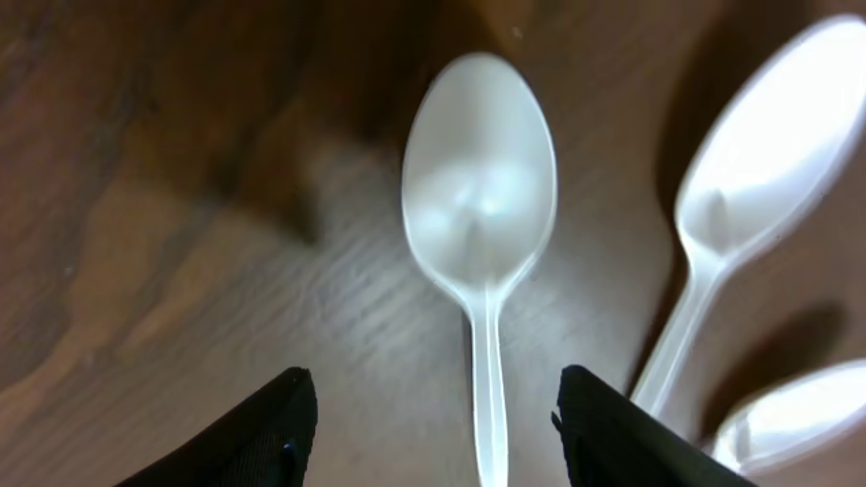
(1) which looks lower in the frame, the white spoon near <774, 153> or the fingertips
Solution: the fingertips
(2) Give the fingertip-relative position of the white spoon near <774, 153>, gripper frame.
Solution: right 3.6 inches, up 1.7 inches and forward 1.8 inches
